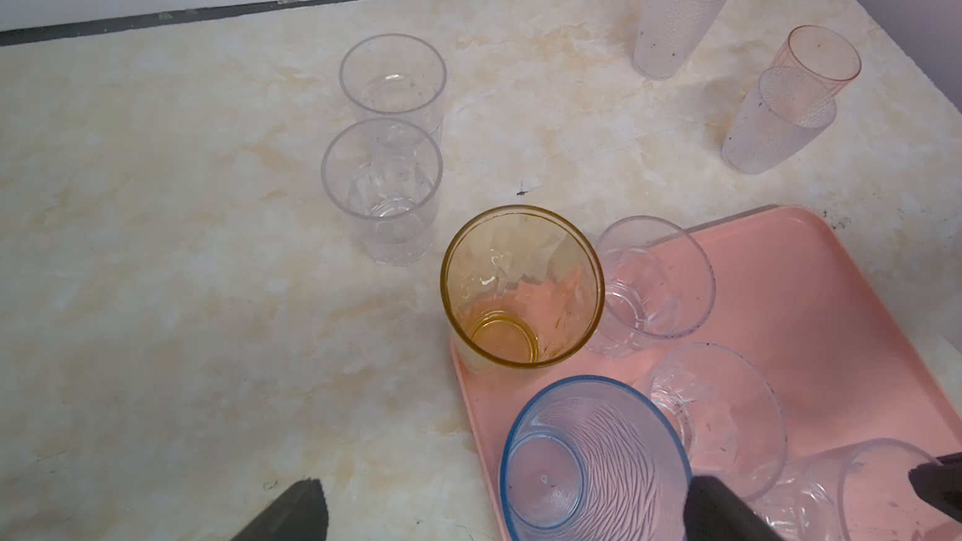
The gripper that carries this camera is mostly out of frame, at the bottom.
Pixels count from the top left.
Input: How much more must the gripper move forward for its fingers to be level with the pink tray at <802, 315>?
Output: 25.1 centimeters
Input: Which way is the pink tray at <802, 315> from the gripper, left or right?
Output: Right
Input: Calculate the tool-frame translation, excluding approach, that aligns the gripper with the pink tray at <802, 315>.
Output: 27.3 centimeters to the right / 11.5 centimeters down
